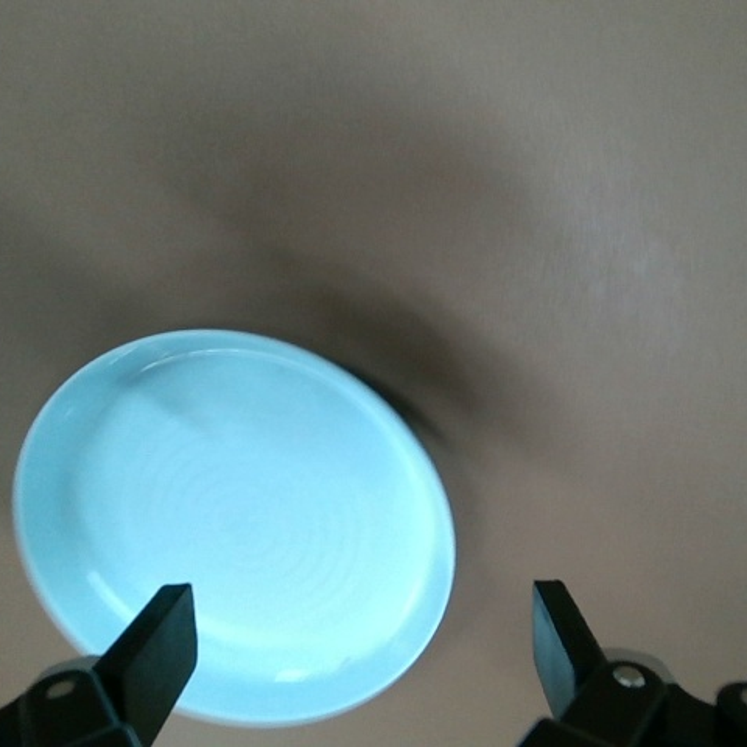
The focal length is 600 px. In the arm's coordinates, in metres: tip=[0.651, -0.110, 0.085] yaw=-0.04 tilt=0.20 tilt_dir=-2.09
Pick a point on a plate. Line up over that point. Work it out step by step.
Plate: at (218, 459)
Spot straight below the gripper: (393, 465)
Error right in the picture ≈ -0.074 m
Error up in the picture ≈ -0.001 m
Picture right, in the arm's axes = (cos(yaw), sin(yaw)) = (cos(-0.04), sin(-0.04)) = (0.999, -0.040)
Picture up, in the arm's axes = (-sin(yaw), cos(yaw)) = (0.040, 0.999)
Move = error right * picture right + error up * picture up = -0.074 * (0.999, -0.040) + (-0.001) * (0.040, 0.999) = (-0.074, 0.002) m
Goal = tip + move = (0.651, -0.110) + (-0.074, 0.002) = (0.577, -0.108) m
Distance to move = sqrt((-0.074)^2 + 0.002^2) = 0.074 m
Already lined up (within 0.02 m)? 0.074 >= 0.02, so no
